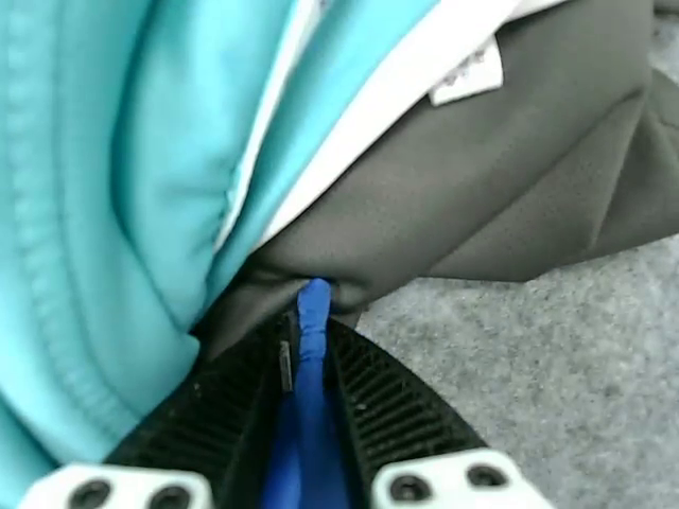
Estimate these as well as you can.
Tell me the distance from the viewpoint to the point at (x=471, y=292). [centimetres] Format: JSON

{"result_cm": 13.0}

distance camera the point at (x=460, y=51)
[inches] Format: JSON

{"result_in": 3.2}

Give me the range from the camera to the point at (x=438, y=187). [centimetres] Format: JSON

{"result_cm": 9.4}

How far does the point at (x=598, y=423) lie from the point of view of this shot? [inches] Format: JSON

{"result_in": 5.6}

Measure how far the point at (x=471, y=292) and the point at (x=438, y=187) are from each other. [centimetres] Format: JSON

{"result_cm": 4.7}

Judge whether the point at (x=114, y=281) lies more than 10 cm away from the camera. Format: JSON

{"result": false}

